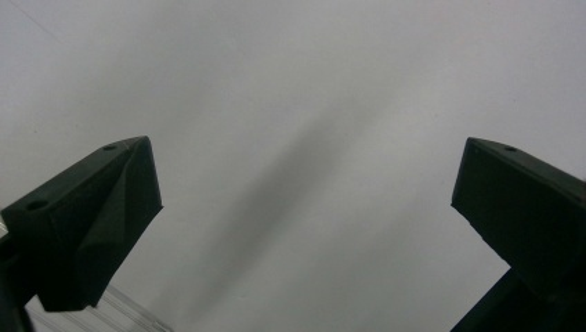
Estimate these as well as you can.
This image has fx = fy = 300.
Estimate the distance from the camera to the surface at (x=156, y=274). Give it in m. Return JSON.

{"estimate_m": 0.168}

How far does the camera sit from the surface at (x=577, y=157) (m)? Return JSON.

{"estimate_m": 0.178}

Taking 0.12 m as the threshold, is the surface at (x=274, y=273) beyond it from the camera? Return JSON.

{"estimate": true}

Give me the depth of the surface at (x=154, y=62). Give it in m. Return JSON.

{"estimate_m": 0.156}

